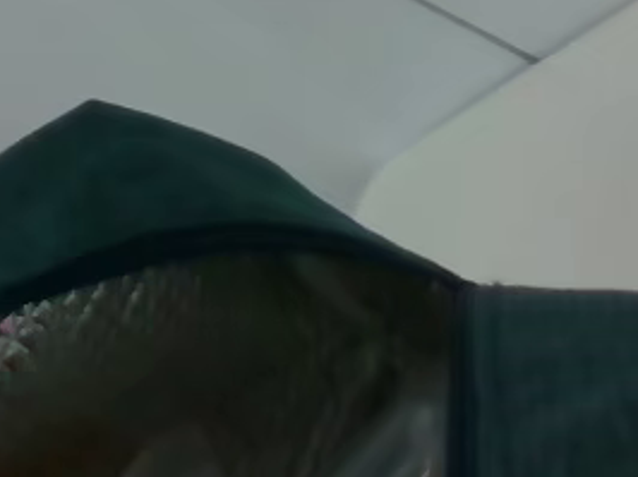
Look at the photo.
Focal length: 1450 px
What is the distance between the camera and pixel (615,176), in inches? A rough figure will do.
about 20in
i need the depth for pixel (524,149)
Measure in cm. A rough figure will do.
about 58cm
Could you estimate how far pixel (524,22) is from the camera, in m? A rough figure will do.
about 0.60m
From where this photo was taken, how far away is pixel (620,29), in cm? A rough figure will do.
about 56cm
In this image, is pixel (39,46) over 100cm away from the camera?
no
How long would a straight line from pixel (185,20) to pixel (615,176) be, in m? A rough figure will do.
about 0.24m
